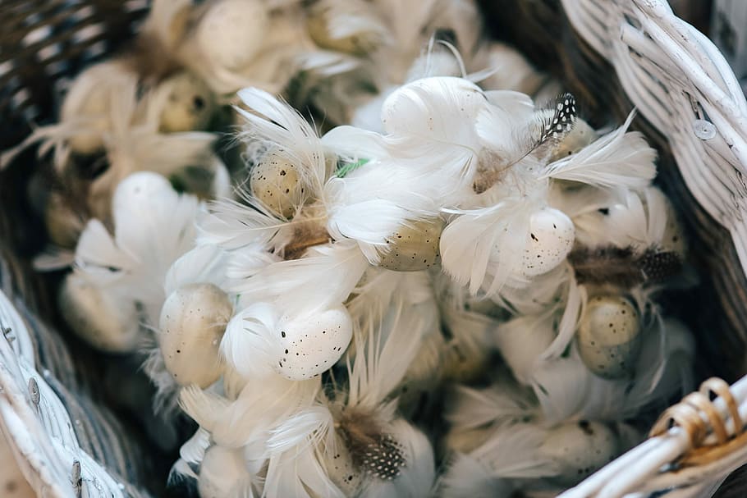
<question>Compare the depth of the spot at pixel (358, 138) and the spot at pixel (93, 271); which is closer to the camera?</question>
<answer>the spot at pixel (358, 138)</answer>
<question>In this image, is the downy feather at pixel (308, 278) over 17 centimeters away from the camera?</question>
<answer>yes</answer>
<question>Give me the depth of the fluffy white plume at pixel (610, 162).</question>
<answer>39.5 centimeters</answer>
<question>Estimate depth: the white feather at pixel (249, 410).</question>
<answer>39.7 centimeters</answer>
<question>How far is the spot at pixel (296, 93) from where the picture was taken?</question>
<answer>50.3 centimeters</answer>
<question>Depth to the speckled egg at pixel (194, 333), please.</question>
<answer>40.4 centimeters</answer>
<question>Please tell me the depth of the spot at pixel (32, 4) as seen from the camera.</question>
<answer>50.3 centimeters</answer>
